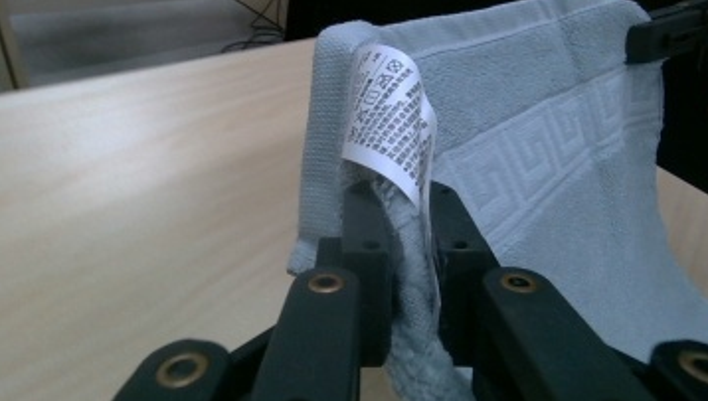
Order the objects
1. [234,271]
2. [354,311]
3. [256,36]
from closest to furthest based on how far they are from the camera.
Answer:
1. [354,311]
2. [234,271]
3. [256,36]

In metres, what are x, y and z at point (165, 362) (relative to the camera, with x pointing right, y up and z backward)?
(-0.027, -0.023, -0.061)

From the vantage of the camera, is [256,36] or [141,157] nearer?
[141,157]

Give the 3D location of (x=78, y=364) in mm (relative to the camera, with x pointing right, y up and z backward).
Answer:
(-130, -78, -204)

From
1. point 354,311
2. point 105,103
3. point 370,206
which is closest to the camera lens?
point 354,311

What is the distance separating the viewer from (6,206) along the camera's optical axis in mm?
255

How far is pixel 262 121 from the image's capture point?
380 millimetres

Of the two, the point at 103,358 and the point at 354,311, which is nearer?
the point at 354,311

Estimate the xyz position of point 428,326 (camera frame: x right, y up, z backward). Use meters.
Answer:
(0.015, -0.026, -0.088)

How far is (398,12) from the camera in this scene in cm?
126.1

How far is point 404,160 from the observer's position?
0.100 m

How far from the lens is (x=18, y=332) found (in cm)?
20.7

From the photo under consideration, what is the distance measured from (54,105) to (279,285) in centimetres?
23.5

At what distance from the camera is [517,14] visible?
22.0cm

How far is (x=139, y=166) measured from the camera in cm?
30.4

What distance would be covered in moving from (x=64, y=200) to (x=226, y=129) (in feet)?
0.435

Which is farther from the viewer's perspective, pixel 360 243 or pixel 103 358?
pixel 103 358

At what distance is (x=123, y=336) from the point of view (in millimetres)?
218

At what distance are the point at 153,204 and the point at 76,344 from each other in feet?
0.328

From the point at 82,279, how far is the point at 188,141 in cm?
13.8

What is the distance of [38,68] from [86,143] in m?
1.422

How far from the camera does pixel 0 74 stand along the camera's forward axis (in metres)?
1.195

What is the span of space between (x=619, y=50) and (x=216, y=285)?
0.908 feet
